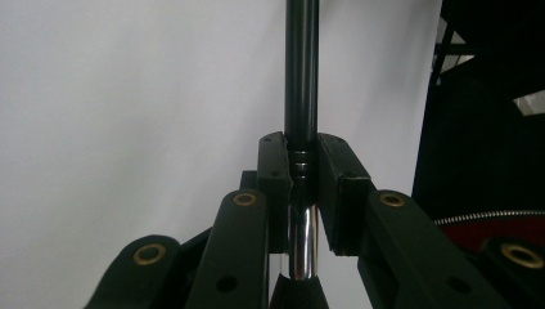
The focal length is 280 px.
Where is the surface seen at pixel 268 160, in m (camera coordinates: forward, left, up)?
(0.086, 0.001, -0.002)

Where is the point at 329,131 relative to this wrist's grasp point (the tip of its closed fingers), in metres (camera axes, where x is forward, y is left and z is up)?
(0.096, -0.033, 0.019)

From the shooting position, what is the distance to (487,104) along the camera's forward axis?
0.820 feet

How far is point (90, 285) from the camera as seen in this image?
0.13m

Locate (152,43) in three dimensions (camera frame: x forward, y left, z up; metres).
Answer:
(0.165, 0.071, 0.066)

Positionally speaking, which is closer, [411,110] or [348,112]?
[348,112]

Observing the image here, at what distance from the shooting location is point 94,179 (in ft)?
0.45

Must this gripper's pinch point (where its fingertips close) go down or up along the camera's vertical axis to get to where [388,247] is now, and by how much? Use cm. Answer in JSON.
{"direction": "down", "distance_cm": 1.9}

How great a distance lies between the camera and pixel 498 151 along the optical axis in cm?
23.4

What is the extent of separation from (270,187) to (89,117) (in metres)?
0.12

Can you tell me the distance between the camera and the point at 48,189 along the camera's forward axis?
0.13 metres

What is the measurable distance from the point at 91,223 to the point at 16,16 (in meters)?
0.11

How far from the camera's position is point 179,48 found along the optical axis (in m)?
0.17

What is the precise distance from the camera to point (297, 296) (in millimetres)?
90

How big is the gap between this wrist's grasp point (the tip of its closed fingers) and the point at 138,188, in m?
0.09

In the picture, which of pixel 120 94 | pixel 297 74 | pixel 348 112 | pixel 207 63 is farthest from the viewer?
pixel 348 112

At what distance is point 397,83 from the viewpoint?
253 millimetres

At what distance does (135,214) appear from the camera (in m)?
0.14

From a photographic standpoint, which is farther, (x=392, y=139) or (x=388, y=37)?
(x=388, y=37)

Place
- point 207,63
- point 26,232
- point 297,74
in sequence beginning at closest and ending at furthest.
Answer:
point 297,74 < point 26,232 < point 207,63

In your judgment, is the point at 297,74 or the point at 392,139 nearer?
the point at 297,74

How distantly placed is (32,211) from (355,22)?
0.26 m

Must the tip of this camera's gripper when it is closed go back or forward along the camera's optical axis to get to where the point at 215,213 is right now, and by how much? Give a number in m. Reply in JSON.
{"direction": "forward", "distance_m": 0.048}

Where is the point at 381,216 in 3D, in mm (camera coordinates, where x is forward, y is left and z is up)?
(67, -26, -15)

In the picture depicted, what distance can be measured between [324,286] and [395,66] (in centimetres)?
20.0

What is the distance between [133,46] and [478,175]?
27.4 cm

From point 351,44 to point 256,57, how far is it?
3.69 inches
